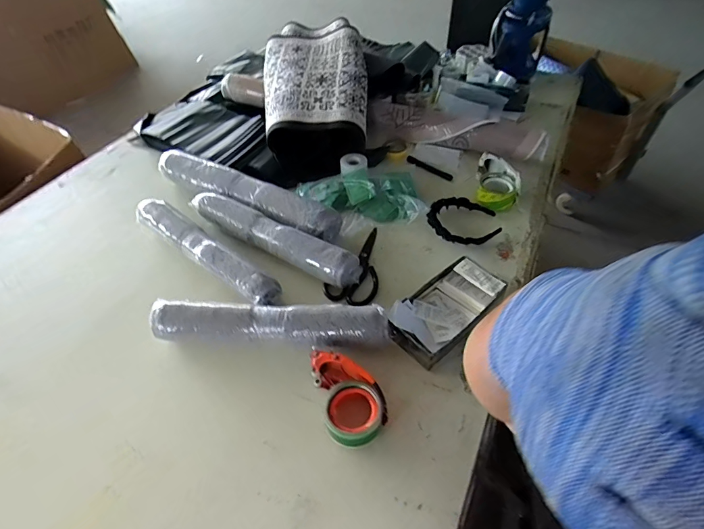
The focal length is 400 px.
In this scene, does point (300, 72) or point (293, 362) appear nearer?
point (293, 362)

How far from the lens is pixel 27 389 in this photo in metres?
0.684

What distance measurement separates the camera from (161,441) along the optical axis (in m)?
0.613

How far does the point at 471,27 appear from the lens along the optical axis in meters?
1.212

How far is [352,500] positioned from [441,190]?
0.670 m

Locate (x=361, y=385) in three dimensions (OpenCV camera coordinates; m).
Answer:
(0.014, 0.185, 0.614)

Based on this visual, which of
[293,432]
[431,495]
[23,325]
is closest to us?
[431,495]

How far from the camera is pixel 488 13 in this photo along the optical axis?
3.790ft

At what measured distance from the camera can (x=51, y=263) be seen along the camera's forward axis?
0.851 metres

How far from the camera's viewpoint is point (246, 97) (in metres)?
1.117

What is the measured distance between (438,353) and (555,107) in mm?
832

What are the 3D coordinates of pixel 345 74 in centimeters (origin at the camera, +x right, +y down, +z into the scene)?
(-1.6, -46.7, 98.3)

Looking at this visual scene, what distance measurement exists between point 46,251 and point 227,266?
449mm

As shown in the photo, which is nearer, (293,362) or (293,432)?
(293,432)

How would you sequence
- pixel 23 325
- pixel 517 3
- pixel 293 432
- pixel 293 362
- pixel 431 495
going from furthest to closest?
pixel 517 3 → pixel 23 325 → pixel 293 362 → pixel 293 432 → pixel 431 495

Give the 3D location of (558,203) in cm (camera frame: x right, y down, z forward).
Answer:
(97.1, -28.8, 187.7)

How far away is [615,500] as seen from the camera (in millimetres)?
97

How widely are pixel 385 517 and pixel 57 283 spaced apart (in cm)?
77.2

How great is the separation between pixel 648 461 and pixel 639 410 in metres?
0.011

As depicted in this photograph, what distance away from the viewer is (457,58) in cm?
122.3

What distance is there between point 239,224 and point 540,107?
2.910 feet

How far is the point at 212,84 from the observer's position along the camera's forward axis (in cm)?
123.7

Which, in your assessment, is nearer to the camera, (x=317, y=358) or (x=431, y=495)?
(x=431, y=495)
